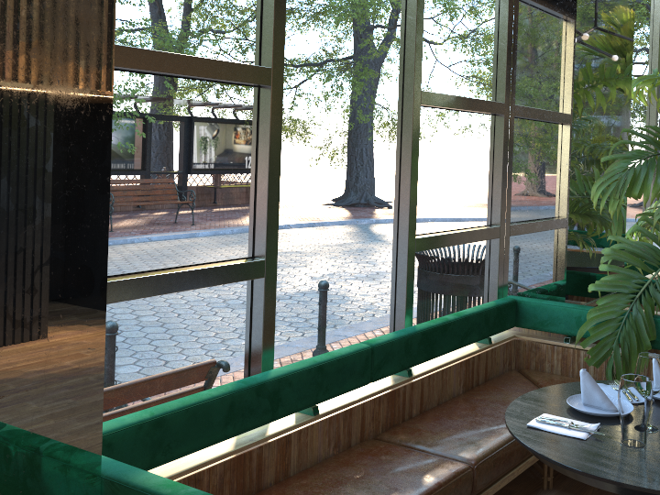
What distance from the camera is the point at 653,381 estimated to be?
2611 mm

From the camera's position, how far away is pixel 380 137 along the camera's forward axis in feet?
11.9

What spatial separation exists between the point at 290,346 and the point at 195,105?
3.46ft

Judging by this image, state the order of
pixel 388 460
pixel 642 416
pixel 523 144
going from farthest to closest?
1. pixel 523 144
2. pixel 388 460
3. pixel 642 416

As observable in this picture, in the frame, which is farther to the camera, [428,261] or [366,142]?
[428,261]

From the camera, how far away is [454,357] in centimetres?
404

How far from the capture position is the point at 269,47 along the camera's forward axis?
2.95 m

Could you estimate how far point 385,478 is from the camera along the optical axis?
3.00 m

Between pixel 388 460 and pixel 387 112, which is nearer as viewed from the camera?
pixel 388 460

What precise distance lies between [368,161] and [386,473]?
1308mm

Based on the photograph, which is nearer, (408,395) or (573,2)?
(408,395)

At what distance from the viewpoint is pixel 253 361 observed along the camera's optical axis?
10.2 feet

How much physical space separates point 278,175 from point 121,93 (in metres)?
0.70

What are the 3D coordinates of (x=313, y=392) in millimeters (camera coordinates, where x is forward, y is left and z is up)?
(3106, 56, -531)

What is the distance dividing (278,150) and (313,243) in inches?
18.8

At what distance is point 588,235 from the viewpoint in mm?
4626

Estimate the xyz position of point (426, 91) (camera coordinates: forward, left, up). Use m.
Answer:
(3.91, -0.47, 0.76)

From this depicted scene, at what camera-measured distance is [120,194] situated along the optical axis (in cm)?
258

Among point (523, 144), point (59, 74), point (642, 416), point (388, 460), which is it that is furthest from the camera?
point (523, 144)

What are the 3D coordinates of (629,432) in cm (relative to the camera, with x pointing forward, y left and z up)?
(251, -93, -57)

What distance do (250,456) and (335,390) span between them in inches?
18.1

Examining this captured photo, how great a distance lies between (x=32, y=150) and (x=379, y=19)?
2063 mm

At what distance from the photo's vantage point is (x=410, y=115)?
373cm
